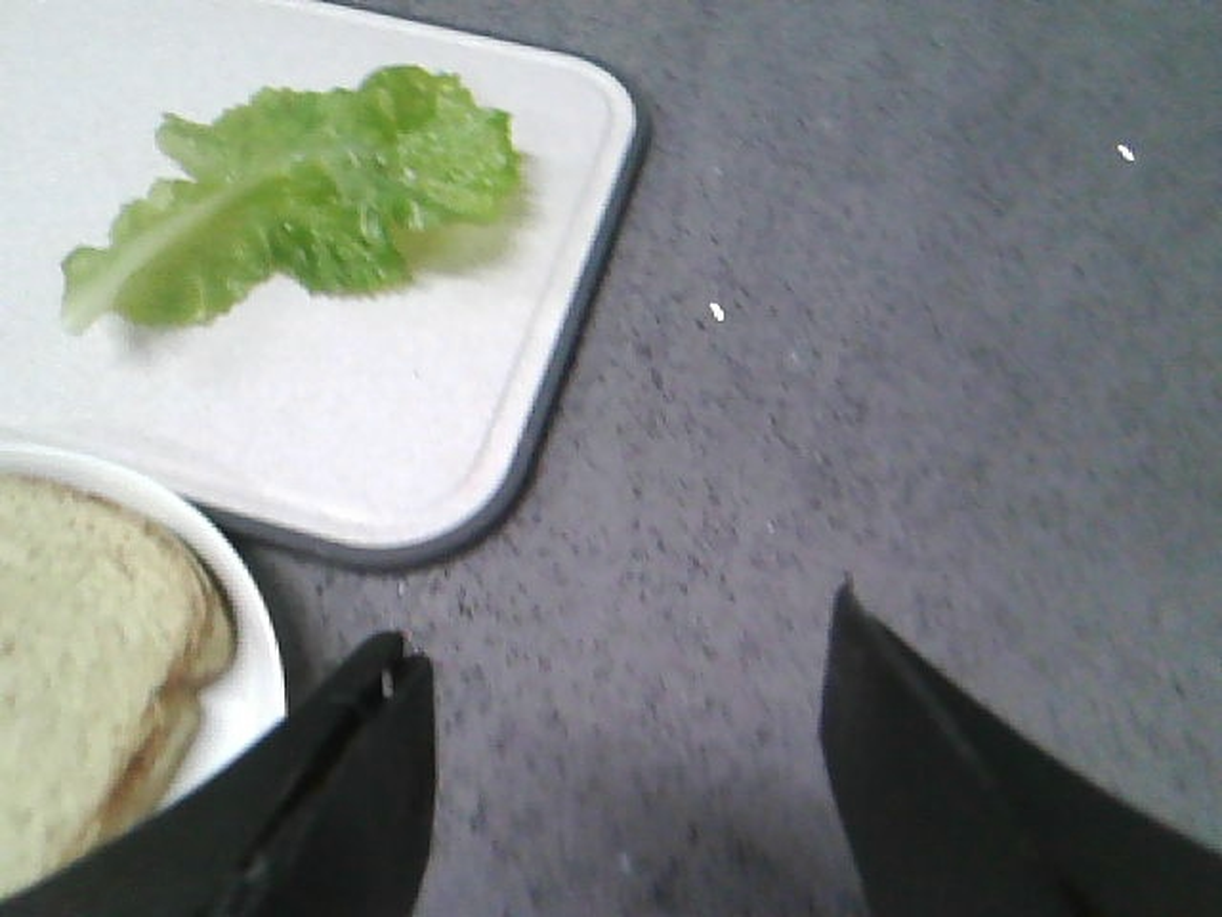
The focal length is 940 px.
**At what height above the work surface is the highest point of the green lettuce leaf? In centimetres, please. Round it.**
3 centimeters

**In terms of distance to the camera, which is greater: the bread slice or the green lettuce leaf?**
The green lettuce leaf

